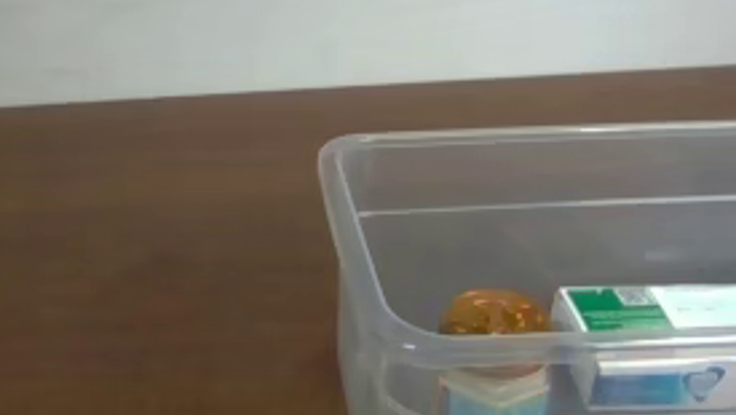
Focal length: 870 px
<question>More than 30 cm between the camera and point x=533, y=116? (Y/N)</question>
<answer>Y</answer>
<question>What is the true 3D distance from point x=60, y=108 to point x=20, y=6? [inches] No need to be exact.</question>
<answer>Approximately 3 in</answer>
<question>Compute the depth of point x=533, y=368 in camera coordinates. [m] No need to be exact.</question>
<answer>Approximately 0.25 m</answer>
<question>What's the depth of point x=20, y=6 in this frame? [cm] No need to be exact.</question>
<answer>Approximately 56 cm</answer>
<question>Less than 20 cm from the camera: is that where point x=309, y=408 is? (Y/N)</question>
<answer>N</answer>
